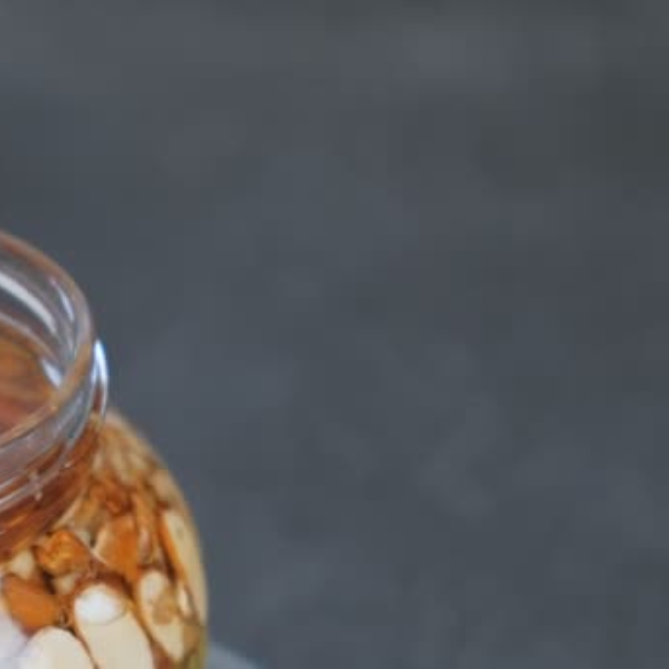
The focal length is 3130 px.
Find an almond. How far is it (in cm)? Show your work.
Position in the image: (161, 613)
Edge pixels: (145, 572), (178, 660)
Apparent size = √((178 - 145)² + (660 - 572)²) = 94 px
True size ≈ 1.6 cm
Depth = focal length · true size / apparent size = 3130 · 1.6 / 94 = 53.3 cm
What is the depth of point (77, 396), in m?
0.529
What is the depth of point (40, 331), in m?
0.567
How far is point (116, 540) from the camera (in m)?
0.546
